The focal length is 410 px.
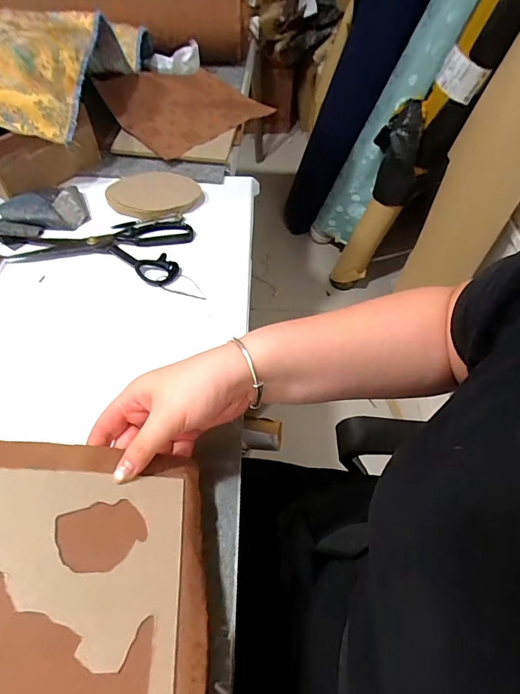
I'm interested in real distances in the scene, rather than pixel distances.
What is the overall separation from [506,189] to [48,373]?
133.4cm

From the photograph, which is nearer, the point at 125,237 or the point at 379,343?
the point at 379,343

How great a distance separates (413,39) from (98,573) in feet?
4.08

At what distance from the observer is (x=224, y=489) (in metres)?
0.39

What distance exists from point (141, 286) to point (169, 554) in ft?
1.09

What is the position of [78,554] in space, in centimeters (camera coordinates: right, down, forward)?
(-12.6, 14.3, 28.4)

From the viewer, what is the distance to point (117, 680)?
0.824 ft

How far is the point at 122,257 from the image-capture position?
0.55 m

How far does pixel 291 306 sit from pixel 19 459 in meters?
1.25

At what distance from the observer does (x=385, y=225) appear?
1283mm

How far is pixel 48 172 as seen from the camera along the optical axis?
642mm

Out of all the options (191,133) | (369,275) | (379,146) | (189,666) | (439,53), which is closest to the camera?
(189,666)

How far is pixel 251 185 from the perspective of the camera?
0.67 m

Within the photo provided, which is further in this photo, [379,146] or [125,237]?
[379,146]

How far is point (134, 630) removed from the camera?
0.27 m

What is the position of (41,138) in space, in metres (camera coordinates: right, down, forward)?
(-0.308, -0.294, 0.579)

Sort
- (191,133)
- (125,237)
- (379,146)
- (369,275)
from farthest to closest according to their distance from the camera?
(369,275)
(379,146)
(191,133)
(125,237)

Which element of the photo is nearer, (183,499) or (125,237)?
(183,499)

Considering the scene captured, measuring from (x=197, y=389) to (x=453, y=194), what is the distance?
121.0cm

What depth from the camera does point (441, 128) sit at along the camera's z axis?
3.428 feet

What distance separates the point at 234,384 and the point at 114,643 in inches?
7.36

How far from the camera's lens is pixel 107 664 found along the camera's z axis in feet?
0.83

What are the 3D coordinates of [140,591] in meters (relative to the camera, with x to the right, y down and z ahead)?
(-0.082, 0.168, 0.282)
